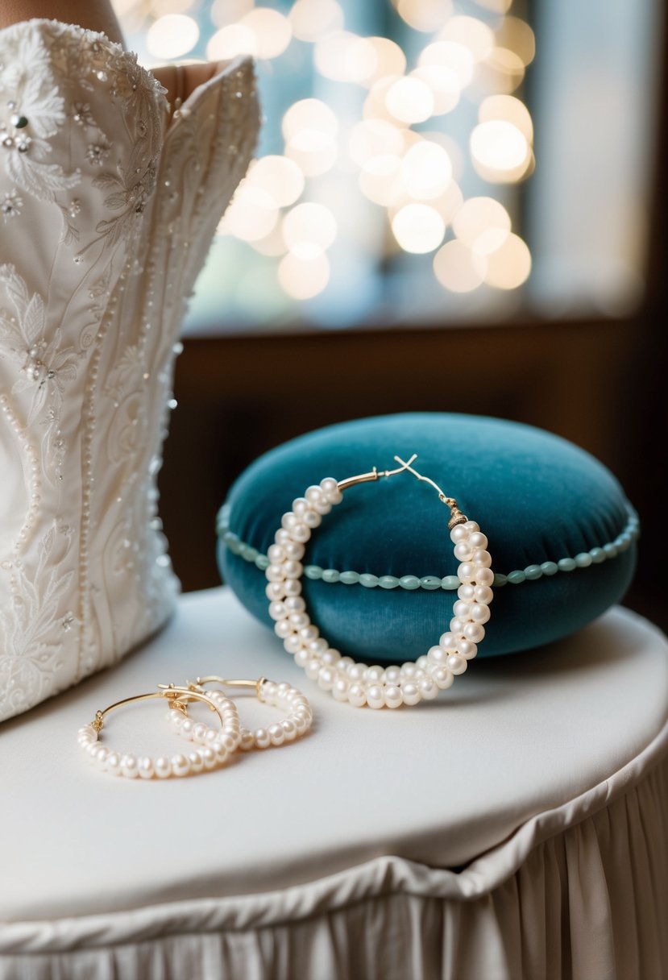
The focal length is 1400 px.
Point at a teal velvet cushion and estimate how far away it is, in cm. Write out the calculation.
Position in the image: (412, 543)
Opposite edges: (218, 529), (636, 534)
Size in pixels = √((636 - 218)² + (534 - 529)²) = 418 px
Physical size ≈ 13.0 cm
Depth = focal length · physical size / size in pixels = 1400 · 13.0 / 418 = 43.5 cm
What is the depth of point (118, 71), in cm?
37.1
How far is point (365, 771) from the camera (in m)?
0.39
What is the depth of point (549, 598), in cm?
42.9
